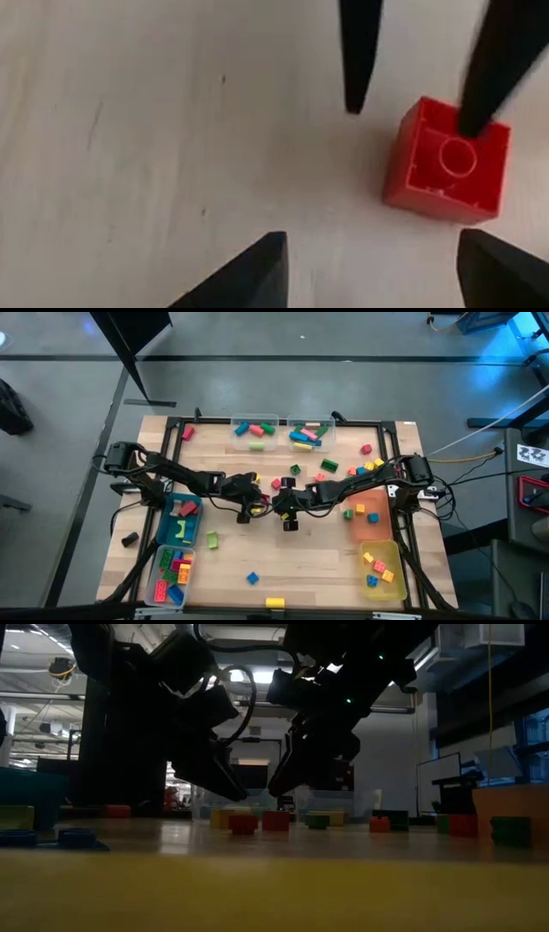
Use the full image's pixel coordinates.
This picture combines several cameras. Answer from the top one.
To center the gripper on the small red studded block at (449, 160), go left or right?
right
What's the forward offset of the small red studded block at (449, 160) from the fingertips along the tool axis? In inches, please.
2.1
